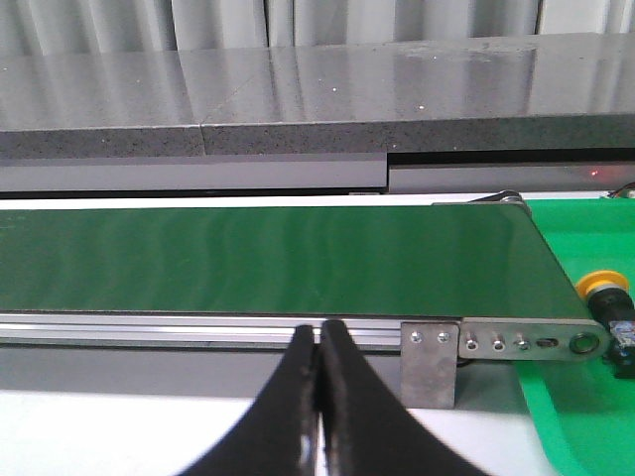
Does a 20 millimeters opening suffice to grasp the metal bracket at (430,362) across its width? Answer yes or no.
no

Camera distance of the green tray at (584,417)? Report lengths in millimetres.
299

dist the green conveyor belt at (268,258) to the green tray at (584,417)? Report lengths in millimetres.
226

What's the depth of the metal bracket at (430,362) in this frame? Report lengths in millimetres.
297

